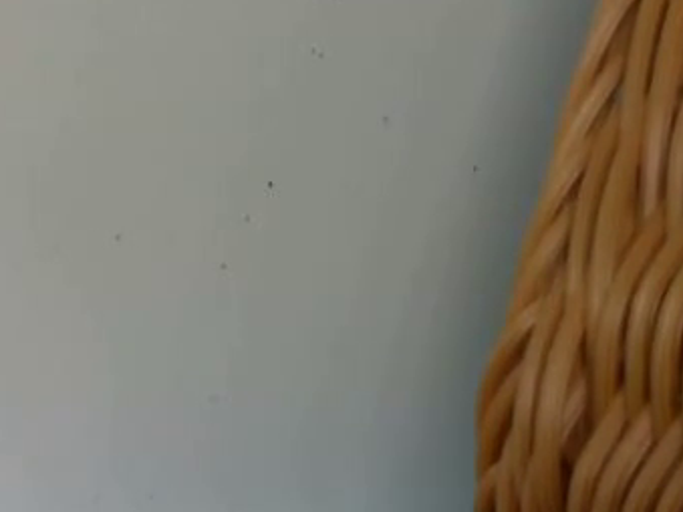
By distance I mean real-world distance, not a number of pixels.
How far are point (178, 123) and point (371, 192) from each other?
0.047m

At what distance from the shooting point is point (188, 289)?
0.219 meters

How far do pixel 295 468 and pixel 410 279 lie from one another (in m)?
0.046

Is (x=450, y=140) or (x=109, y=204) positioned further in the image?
(x=450, y=140)

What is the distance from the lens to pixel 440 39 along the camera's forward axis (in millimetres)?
255

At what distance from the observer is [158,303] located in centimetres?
21.5

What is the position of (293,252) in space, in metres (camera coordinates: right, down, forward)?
(-0.009, -0.001, 0.234)

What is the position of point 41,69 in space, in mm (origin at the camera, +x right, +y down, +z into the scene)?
(-48, -30, 197)

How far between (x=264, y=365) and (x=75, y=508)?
0.045m

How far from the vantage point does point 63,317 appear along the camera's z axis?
0.665ft

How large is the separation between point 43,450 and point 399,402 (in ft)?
0.264

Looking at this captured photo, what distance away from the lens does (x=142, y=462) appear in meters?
0.215

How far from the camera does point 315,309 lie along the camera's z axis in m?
0.238

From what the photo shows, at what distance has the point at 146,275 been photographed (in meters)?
0.213

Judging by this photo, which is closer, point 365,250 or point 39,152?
point 39,152

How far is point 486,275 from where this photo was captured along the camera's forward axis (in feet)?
0.881

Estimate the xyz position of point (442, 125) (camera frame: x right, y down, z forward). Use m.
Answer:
(0.021, -0.027, 0.257)

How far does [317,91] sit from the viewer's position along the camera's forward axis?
0.235m

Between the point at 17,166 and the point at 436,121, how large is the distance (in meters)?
0.094

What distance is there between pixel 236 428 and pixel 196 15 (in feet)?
0.247
